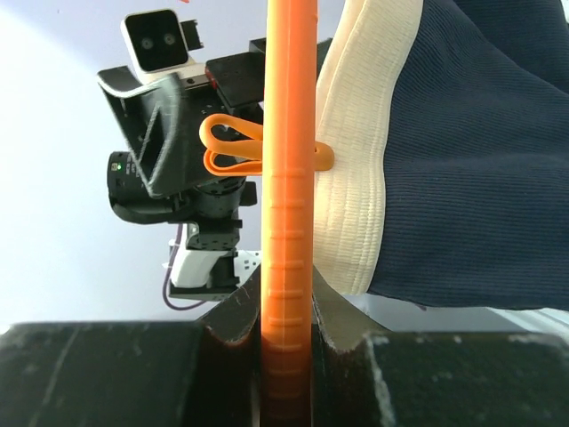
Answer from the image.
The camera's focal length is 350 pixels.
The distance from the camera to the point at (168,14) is 11 inches.
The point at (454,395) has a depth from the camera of 1 inch.
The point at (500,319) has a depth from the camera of 18 inches.
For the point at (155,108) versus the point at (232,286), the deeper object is the point at (232,286).
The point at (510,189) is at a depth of 7 inches.
